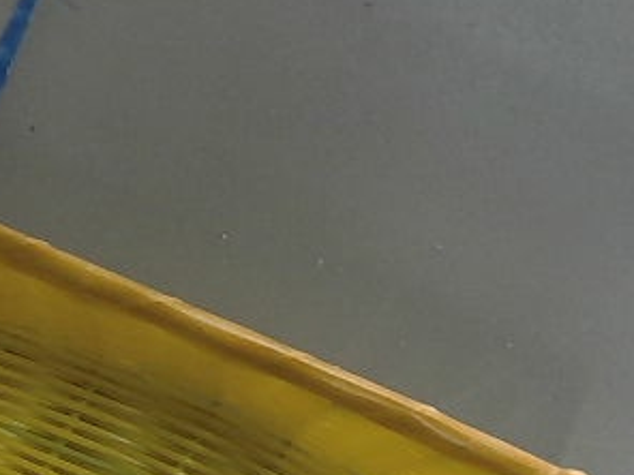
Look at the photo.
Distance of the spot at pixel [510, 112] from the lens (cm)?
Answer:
Around 39.0 cm.
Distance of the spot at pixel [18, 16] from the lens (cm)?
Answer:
Around 39.3 cm.
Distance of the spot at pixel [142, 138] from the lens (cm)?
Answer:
Around 38.7 cm.
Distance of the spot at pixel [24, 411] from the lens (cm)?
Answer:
Around 36.3 cm.
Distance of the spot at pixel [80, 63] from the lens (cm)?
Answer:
Around 39.0 cm.
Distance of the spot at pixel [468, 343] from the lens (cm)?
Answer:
Around 37.9 cm.
